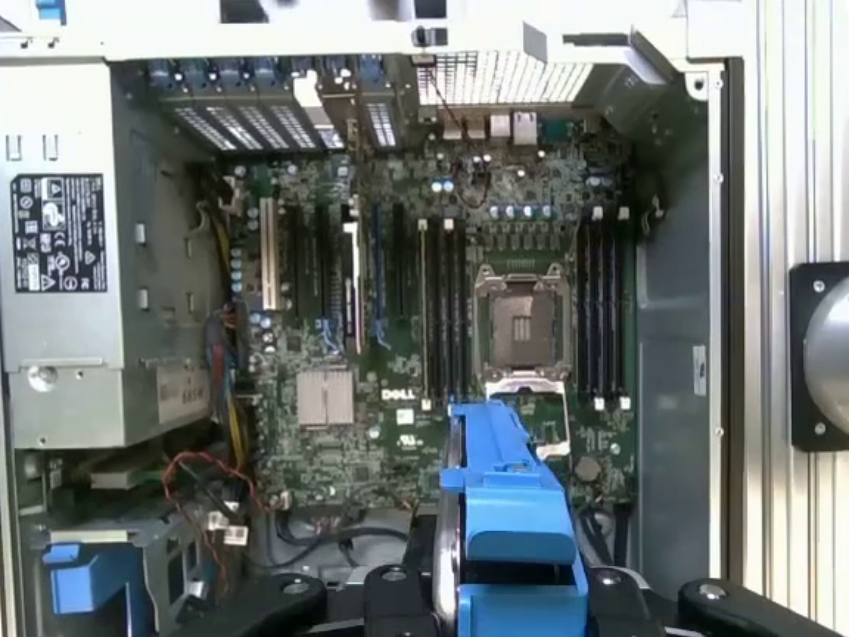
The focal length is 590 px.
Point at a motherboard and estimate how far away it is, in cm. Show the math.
Pixel: (410, 283)
Edges: (244, 330), (633, 308)
Size in the image = √((633 − 244)² + (330 − 308)²) = 390 px
Real size ≈ 31.1 cm
Distance = focal length × real size ÷ size in the image = 590 × 31.1 ÷ 390 = 47.0 cm
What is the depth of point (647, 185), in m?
0.436
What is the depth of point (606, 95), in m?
0.378
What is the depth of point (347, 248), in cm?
39.8
